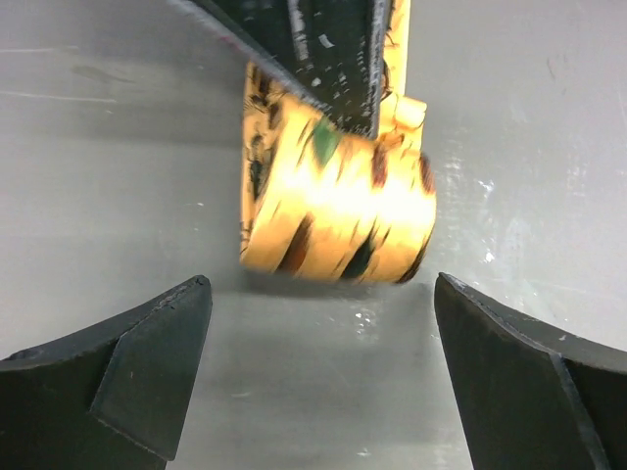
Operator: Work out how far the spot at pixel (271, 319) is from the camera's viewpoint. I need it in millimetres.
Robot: 153 mm
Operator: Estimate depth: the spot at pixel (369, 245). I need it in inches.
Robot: 4.6 in
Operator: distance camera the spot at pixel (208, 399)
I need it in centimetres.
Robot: 15.0 cm
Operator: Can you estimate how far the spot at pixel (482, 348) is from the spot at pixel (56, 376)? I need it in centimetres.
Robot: 9.8 cm
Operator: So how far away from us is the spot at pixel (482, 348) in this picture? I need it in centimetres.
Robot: 10.4 cm
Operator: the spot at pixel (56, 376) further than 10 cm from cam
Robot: Nope
